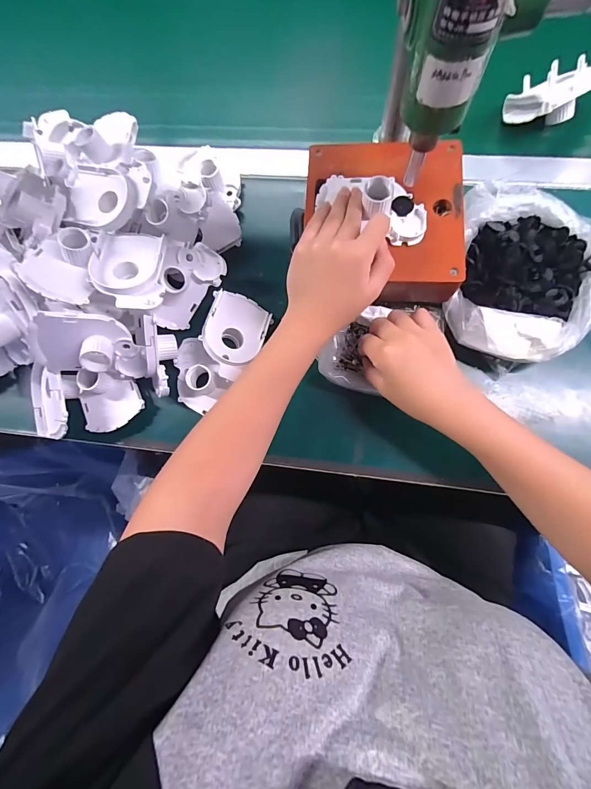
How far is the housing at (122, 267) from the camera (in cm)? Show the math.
Endpoints: (87, 269), (162, 269)
Actual span ~ 7.6 cm
Span in the image = 162 - 87 = 75 px
Focal length ~ 350 px
Depth = focal length * actual span / span in the image = 350 * 7.6 / 75 = 35.5 cm
